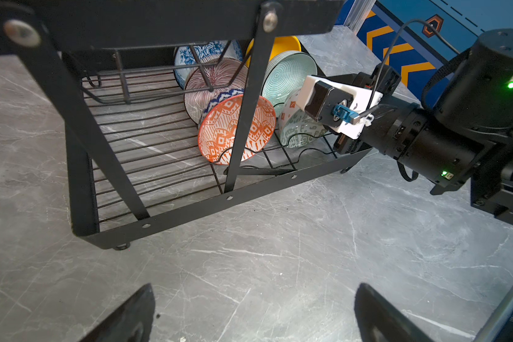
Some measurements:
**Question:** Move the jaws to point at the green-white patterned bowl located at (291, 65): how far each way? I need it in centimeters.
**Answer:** Correction is 6.7 cm to the right and 8.9 cm up.

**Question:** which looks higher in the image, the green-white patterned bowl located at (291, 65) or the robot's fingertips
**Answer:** In the image, the green-white patterned bowl located at (291, 65) appears higher than the robot's fingertips.

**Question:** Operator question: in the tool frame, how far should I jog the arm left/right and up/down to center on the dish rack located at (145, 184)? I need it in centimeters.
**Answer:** To center the dish rack located at (145, 184) on the tool axis, the gripper moves 15.6 cm to the left and 5.5 cm down.

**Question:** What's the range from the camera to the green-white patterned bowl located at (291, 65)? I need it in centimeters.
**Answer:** It's about 36.1 cm away.

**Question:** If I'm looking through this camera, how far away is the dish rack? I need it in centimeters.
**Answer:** Depth: 29.9 cm.

